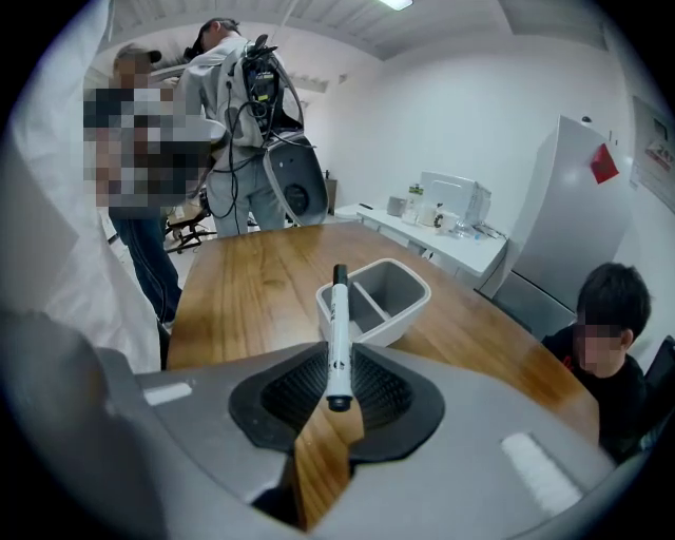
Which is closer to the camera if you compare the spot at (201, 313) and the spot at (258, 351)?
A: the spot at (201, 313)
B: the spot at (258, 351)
B
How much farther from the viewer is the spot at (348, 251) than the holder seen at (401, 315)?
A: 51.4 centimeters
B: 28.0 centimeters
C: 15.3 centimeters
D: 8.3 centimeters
B
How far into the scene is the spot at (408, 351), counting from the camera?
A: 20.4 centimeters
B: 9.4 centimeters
A
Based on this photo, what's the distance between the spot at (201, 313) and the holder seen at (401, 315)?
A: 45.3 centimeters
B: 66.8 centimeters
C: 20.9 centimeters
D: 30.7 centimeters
D
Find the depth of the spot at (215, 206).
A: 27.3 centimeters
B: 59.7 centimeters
B
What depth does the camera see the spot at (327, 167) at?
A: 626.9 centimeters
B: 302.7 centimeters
B
